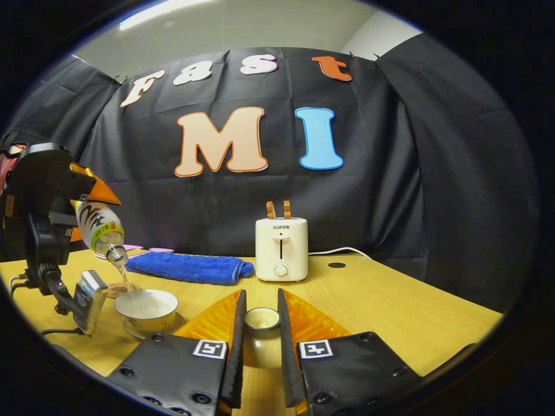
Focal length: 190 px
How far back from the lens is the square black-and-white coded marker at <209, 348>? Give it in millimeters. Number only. 54
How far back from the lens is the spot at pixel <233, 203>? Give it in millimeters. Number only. 714
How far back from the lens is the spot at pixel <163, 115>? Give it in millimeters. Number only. 697
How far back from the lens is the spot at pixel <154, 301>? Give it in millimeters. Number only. 181
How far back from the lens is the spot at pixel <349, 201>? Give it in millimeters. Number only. 637
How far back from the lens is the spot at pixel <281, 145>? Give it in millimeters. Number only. 689
